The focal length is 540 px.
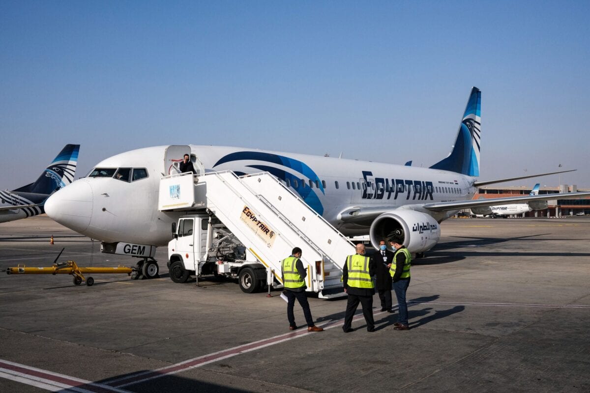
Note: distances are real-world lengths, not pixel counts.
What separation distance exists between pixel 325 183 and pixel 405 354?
13551 millimetres

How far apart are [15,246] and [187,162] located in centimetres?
2038

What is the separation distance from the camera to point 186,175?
1516cm

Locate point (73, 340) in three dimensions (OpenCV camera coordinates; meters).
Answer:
(-3.62, 2.37, 8.89)

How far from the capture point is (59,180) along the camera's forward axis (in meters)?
48.3

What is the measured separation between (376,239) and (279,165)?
4.44 metres

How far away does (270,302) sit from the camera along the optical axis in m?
12.6

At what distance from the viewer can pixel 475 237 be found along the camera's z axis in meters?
39.1

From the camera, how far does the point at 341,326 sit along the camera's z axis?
32.5 feet

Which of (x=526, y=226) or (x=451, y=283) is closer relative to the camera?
(x=451, y=283)

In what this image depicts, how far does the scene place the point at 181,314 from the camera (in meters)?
11.2

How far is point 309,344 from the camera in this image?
8.58 metres

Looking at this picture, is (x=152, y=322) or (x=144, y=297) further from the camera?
(x=144, y=297)

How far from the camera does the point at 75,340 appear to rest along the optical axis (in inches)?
351

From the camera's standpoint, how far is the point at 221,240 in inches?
606

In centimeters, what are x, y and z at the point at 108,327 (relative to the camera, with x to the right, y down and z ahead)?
(-341, 240, 992)

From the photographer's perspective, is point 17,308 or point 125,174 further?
point 125,174

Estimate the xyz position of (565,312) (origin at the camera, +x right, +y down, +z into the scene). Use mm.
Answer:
(5397, 2309, 10812)

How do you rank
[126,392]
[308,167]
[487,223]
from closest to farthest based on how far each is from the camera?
1. [126,392]
2. [308,167]
3. [487,223]

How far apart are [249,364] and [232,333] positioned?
194cm

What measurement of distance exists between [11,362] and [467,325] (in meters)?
7.37

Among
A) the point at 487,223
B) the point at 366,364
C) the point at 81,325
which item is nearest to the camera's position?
the point at 366,364

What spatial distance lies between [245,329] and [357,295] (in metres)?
2.09
